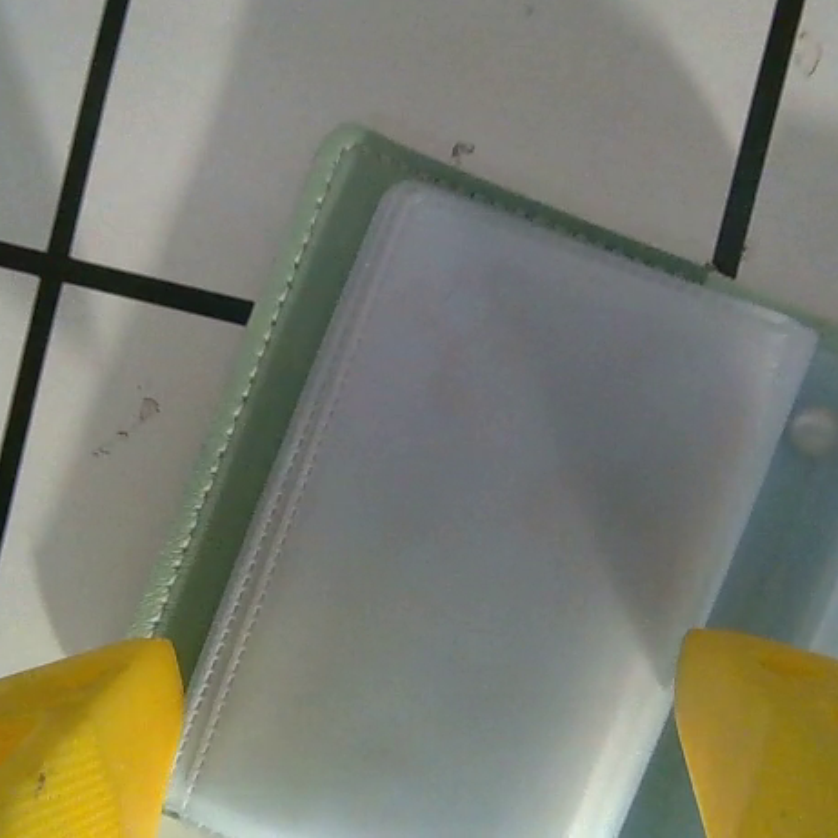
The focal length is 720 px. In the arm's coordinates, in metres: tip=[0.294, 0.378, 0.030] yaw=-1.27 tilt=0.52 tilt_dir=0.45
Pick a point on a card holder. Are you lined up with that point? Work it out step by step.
Card holder: pixel (518, 513)
Spot straight below the gripper: (427, 661)
Error right in the picture: about 0.014 m
Error up in the picture: about 0.021 m
Picture right, in the arm's axes = (cos(yaw), sin(yaw)) = (cos(-1.27), sin(-1.27)) = (0.296, -0.955)
Picture up, in the arm's axes = (-sin(yaw), cos(yaw)) = (0.955, 0.296)
Move = error right * picture right + error up * picture up = 0.014 * (0.296, -0.955) + 0.021 * (0.955, 0.296) = (0.024, -0.007) m
Target = tip + move = (0.294, 0.378) + (0.024, -0.007) = (0.318, 0.371) m
Distance to move = sqrt(0.024^2 + (-0.007)^2) = 0.025 m
Lined up (within 0.02 m)? 0.025 >= 0.02, so no
